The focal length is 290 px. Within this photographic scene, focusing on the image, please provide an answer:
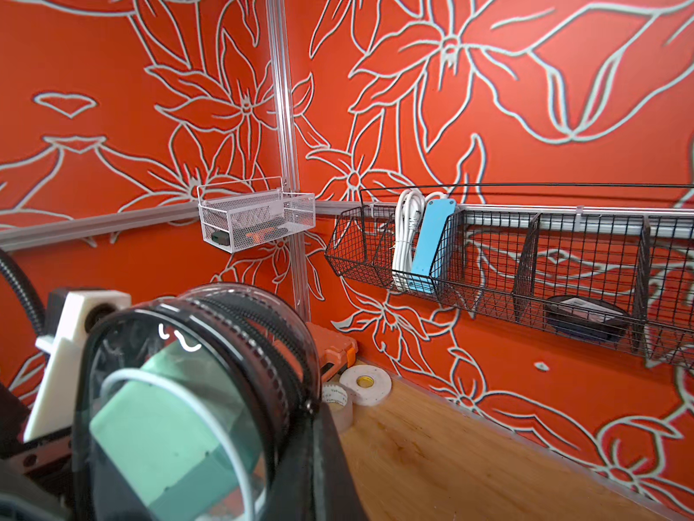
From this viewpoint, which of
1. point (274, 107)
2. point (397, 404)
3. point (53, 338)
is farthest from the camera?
point (274, 107)

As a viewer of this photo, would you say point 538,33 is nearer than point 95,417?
No

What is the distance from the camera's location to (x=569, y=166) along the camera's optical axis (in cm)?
47.0

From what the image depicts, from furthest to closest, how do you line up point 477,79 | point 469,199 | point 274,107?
point 274,107, point 469,199, point 477,79

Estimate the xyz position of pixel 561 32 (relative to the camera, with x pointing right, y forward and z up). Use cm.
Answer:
(29.4, 43.4, 29.4)

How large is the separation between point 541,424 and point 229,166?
2.759 feet

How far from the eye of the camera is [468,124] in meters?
0.54

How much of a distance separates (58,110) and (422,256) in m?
0.67

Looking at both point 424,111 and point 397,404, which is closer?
point 424,111

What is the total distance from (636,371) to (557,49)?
0.46 meters

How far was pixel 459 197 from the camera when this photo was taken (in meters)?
0.58

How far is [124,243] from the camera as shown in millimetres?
552

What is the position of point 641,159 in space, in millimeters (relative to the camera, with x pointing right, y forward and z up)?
(382, 427, 124)

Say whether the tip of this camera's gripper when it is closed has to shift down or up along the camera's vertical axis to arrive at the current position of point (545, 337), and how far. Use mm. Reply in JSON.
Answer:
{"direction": "down", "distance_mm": 78}

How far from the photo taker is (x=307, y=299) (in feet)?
3.17

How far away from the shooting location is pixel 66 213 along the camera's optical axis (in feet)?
1.54

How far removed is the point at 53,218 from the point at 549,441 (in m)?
0.98

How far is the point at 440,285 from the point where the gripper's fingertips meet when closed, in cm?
43.0

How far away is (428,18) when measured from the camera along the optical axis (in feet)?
1.73

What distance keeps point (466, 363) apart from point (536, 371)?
125 millimetres

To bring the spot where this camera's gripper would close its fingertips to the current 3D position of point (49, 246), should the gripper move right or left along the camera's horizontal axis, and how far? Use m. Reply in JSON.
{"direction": "left", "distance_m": 0.521}

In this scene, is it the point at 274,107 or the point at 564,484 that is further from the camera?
the point at 274,107

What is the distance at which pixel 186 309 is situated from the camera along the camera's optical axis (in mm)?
93

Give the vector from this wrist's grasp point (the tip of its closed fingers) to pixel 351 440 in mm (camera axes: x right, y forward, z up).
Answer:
(17, 487, -279)

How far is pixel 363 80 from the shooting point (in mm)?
638

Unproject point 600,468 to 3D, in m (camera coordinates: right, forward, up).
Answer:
(0.422, 0.553, -0.325)

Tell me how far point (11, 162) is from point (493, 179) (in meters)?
0.81
